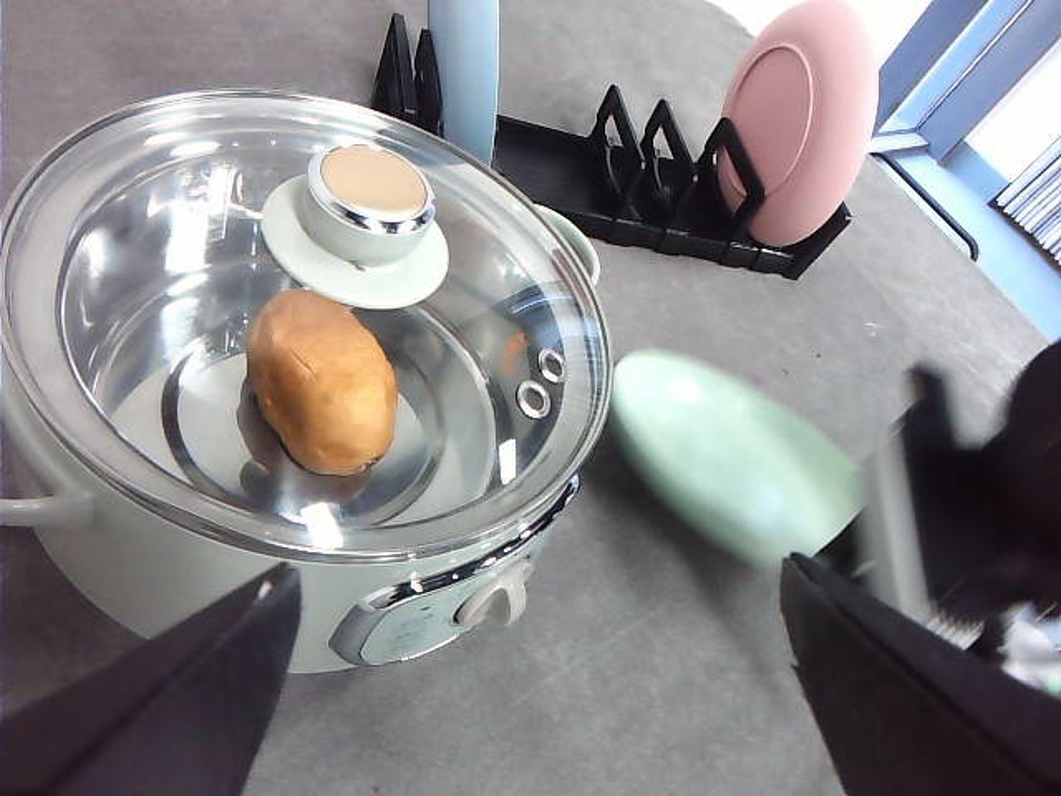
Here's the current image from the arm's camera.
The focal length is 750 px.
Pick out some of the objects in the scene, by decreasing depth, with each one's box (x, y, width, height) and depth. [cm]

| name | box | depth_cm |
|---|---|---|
| black dish rack | [371, 13, 481, 266] | 64.7 |
| pink plate | [718, 0, 159, 245] | 59.8 |
| glass pot lid | [0, 91, 612, 470] | 33.5 |
| brown potato | [247, 289, 151, 187] | 33.0 |

